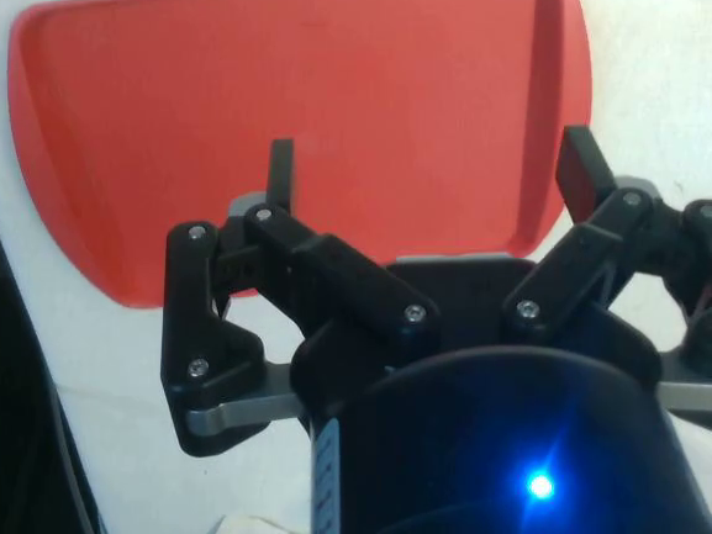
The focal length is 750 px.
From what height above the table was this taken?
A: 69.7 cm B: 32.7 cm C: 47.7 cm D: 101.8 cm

C

